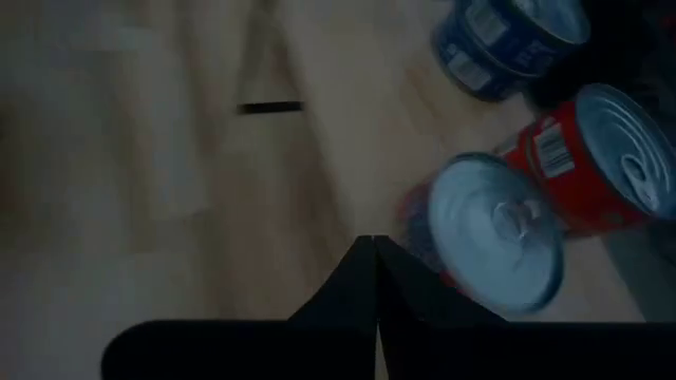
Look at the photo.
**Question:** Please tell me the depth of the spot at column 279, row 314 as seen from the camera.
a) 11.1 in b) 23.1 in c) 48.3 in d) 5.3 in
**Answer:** a

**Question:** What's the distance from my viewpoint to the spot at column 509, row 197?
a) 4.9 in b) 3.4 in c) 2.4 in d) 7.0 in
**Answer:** d

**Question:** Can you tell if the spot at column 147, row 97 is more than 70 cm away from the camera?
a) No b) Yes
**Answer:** a

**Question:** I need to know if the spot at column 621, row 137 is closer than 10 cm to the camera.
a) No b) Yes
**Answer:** a

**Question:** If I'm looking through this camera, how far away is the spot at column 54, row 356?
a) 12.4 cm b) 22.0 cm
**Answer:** b

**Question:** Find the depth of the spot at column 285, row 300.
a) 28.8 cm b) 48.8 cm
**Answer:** a

